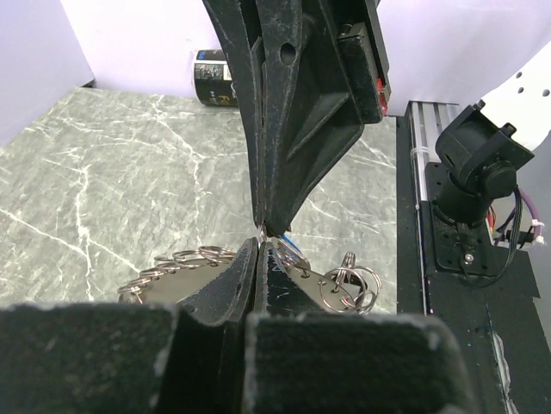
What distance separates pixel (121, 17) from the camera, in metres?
Around 0.668 m
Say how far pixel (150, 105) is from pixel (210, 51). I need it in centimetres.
Around 17.2 cm
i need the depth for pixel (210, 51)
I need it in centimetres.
Around 62.9 cm
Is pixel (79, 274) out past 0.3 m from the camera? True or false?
True
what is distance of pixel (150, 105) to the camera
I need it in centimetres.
Around 69.4 cm
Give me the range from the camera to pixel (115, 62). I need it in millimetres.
Around 748 mm
